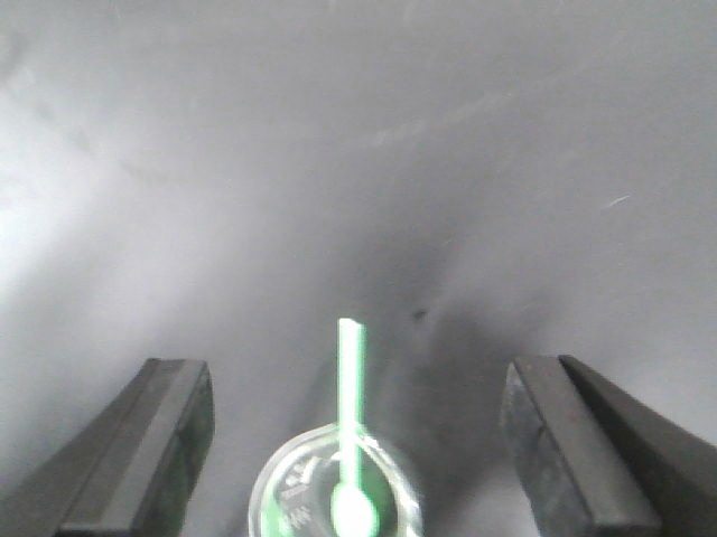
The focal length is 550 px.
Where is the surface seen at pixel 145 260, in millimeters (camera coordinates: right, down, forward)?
(-97, 4, 255)

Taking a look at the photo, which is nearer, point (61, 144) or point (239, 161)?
point (239, 161)

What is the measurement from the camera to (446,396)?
0.704 ft

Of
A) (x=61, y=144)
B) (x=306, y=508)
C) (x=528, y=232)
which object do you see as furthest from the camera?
(x=61, y=144)

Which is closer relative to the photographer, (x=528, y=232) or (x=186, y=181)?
(x=528, y=232)

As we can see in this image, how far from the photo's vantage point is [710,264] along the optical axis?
213 millimetres

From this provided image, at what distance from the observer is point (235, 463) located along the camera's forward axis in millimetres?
221

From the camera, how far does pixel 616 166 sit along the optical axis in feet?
0.75

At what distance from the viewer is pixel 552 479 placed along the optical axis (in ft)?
0.29

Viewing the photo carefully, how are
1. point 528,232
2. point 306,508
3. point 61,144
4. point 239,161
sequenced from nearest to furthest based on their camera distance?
point 306,508
point 528,232
point 239,161
point 61,144

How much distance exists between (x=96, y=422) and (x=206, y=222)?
16.9cm

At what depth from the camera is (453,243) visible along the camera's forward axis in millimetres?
230

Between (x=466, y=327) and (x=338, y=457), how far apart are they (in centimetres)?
7.0

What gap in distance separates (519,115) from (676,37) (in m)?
0.07

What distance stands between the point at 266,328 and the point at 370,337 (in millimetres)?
44

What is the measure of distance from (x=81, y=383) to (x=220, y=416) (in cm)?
6.8

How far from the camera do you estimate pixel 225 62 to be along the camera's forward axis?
27.9 centimetres

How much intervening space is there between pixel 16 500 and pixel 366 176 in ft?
0.63

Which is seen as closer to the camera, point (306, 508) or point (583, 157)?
point (306, 508)

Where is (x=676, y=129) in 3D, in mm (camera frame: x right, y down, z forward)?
(131, -50, 230)

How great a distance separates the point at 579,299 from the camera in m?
0.22

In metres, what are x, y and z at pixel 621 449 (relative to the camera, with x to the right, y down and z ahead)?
(0.040, 0.030, 0.084)

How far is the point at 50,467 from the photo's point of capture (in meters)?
0.08
